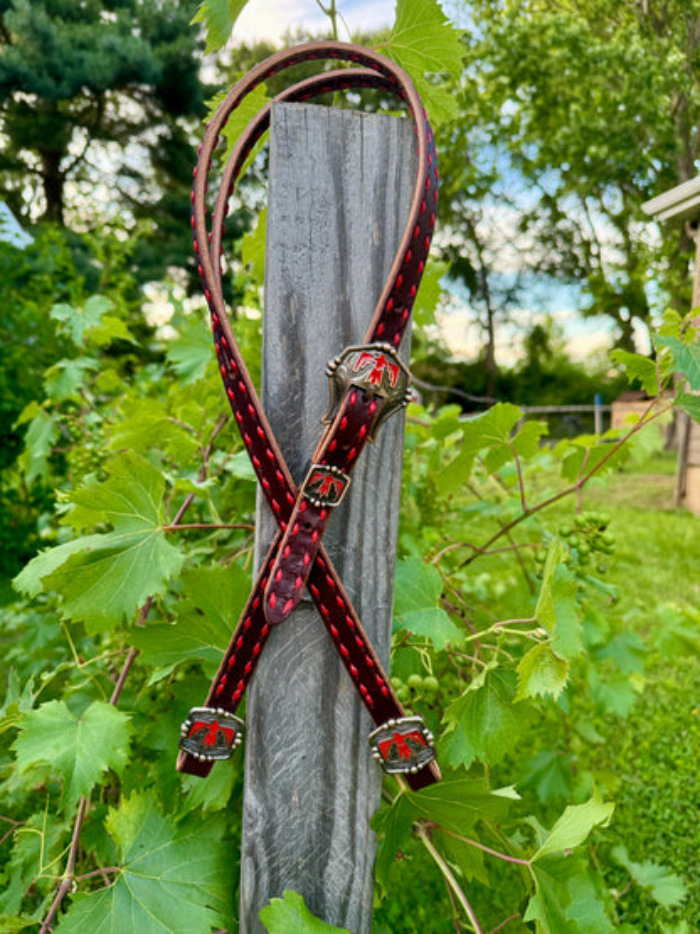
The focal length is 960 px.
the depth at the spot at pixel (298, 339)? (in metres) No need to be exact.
The spot at pixel (298, 339) sits about 0.57 metres away.
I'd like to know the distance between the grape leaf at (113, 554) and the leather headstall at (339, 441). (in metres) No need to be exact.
About 0.21 metres.
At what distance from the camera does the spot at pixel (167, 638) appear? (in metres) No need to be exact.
It's 0.64 metres away.
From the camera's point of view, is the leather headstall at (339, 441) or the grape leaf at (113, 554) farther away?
The more distant is the grape leaf.
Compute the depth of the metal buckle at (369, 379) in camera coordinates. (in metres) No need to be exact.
It's 0.52 metres away.
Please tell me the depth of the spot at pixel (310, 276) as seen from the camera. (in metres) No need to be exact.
About 0.57 metres from the camera.
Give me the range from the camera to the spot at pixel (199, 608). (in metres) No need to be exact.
0.65 metres.
